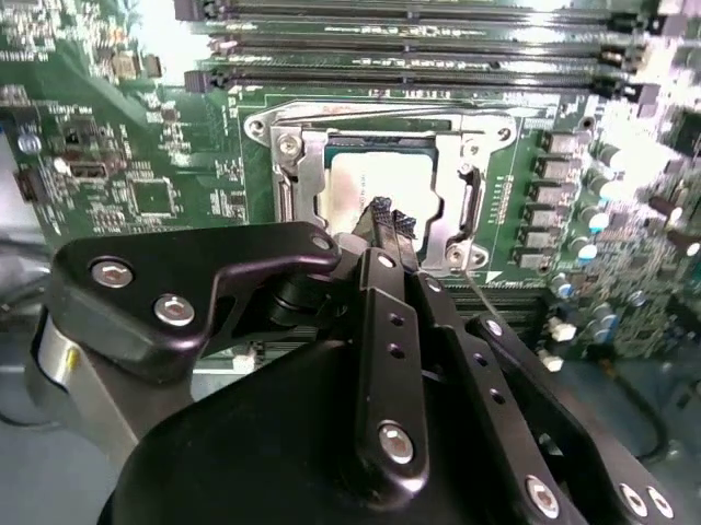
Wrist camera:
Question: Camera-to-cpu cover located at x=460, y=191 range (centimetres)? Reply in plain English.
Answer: Its depth is about 16.9 centimeters.

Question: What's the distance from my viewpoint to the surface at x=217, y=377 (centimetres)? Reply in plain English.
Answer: Close to 21.5 centimeters.

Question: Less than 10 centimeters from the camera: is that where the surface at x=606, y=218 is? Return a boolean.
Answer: False

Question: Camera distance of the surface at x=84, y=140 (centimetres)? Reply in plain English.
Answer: 16.2 centimeters from the camera.

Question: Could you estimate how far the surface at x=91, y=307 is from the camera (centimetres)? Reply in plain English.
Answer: The surface at x=91, y=307 sits about 6.6 centimeters away.

